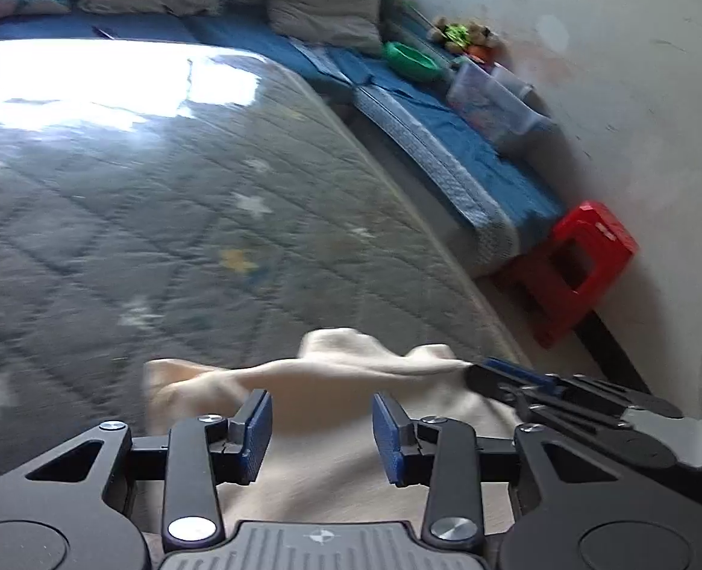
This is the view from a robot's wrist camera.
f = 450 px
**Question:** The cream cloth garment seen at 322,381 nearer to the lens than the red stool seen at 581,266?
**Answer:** Yes.

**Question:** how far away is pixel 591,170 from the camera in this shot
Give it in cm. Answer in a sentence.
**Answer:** The distance from the camera to pixel 591,170 is 178.4 centimeters.

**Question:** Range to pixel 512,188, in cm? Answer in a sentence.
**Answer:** The estimated depth of pixel 512,188 from the camera is 159.6 centimeters.

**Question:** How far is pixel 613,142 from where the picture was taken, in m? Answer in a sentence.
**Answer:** In camera coordinates, pixel 613,142 has a depth of 1.677 meters.

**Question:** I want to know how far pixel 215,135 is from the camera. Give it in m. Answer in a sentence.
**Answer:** Pixel 215,135 appears at a camera distance of 0.359 meters.

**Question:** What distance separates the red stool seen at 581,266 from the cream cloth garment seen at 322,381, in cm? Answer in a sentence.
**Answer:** Measured in 3D, the distance from the red stool seen at 581,266 to the cream cloth garment seen at 322,381 is 172.4 centimeters.

